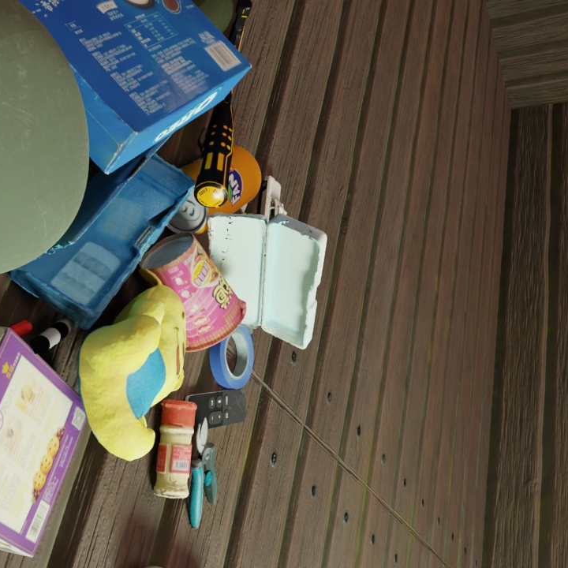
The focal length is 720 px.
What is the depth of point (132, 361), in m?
0.67
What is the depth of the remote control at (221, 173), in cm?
97.3
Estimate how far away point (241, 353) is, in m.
0.96
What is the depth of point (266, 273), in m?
0.83
